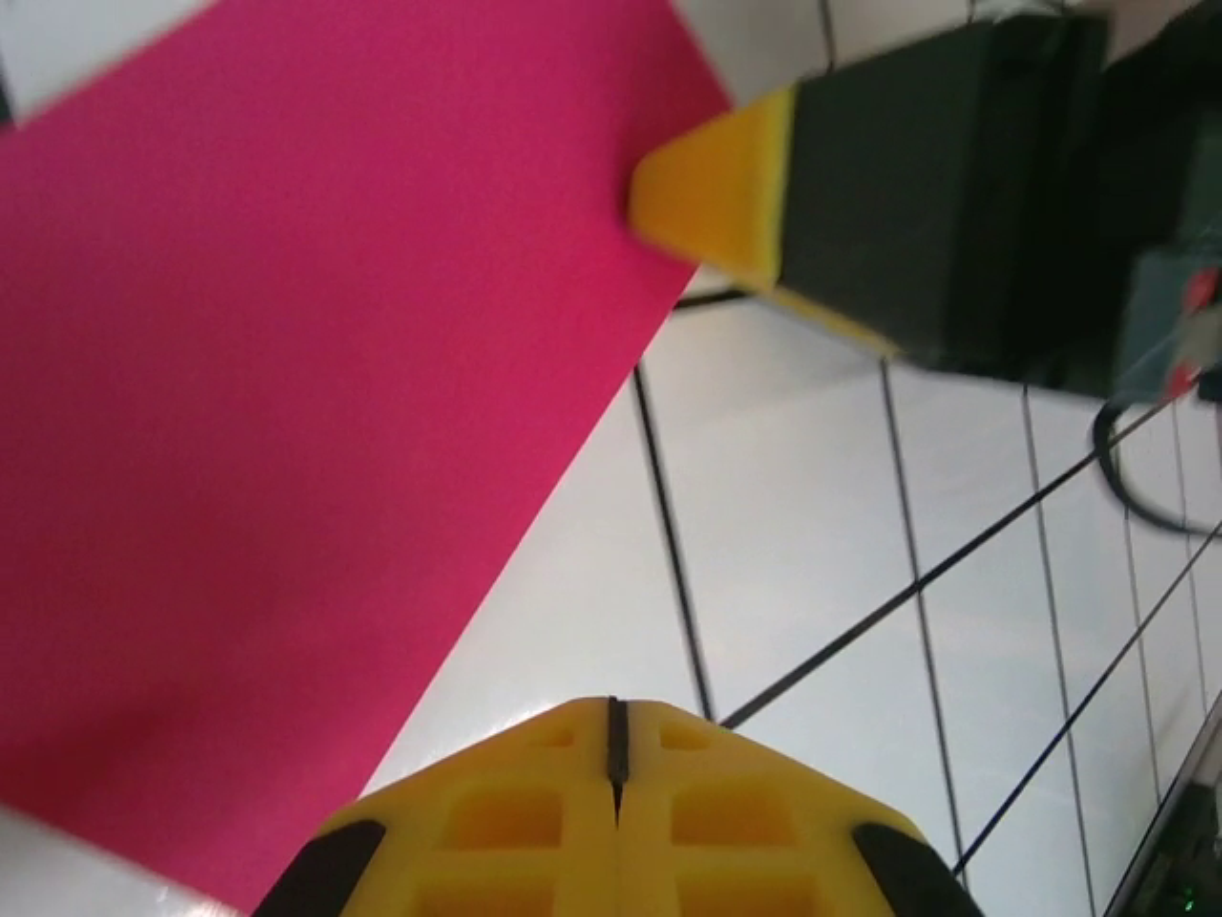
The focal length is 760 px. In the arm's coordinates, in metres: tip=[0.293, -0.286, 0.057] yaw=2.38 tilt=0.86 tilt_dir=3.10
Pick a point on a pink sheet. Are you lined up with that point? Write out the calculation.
Pink sheet: at (329, 291)
Going straight down, the gripper lands at: (425, 671)
Offset right in the picture ≈ -0.018 m
Offset up in the picture ≈ 0.064 m
Picture right, in the arm's axes = (cos(yaw), sin(yaw)) = (cos(2.38), sin(2.38)) = (-0.724, 0.690)
Picture up, in the arm's axes = (-sin(yaw), cos(yaw)) = (-0.690, -0.724)
Move = offset right * picture right + offset up * picture up = -0.018 * (-0.724, 0.690) + 0.064 * (-0.690, -0.724) = (-0.031, -0.059) m
Goal = tip + move = (0.293, -0.286) + (-0.031, -0.059) = (0.262, -0.345) m
Distance to move = sqrt((-0.031)^2 + (-0.059)^2) = 0.067 m
Lined up (within 0.02 m)? 0.067 >= 0.02, so no
